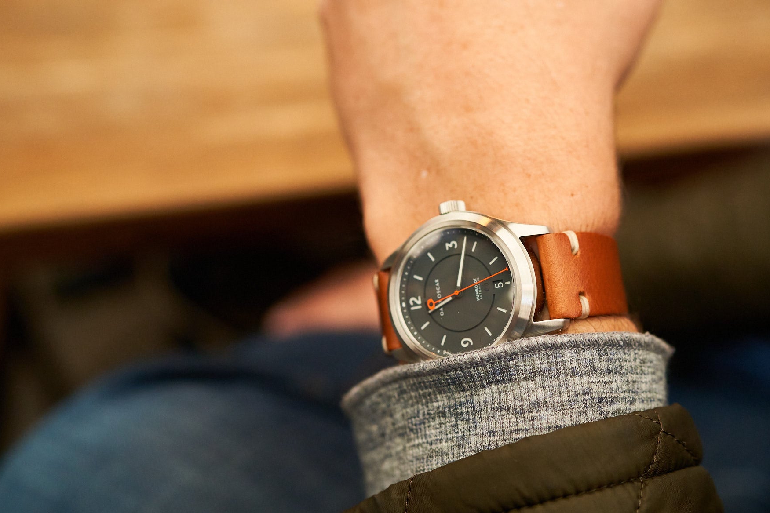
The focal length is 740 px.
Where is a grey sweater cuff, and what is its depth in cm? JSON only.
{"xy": [498, 398], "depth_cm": 17.6}
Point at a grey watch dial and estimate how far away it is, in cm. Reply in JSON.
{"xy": [456, 291], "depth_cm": 19.8}
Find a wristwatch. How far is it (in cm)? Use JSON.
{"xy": [490, 284], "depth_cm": 19.4}
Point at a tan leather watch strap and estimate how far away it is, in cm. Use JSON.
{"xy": [581, 274], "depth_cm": 19.1}
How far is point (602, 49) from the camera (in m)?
0.204
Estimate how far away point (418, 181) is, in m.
0.205
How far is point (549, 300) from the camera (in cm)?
19.3
